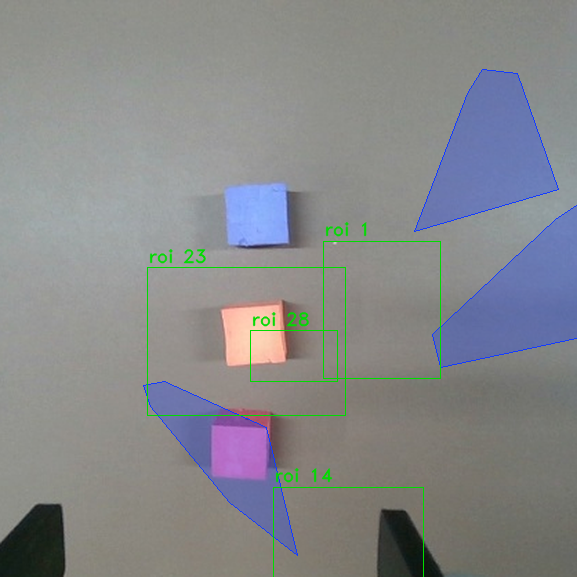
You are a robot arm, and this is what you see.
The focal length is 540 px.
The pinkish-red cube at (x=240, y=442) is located 41.3 centimeters from the end effector's fingertips.
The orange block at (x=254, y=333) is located 38.9 centimeters from the end effector's fingertips.
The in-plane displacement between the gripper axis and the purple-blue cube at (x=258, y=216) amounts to 1.3 centimeters to the right and 15.0 centimeters up.
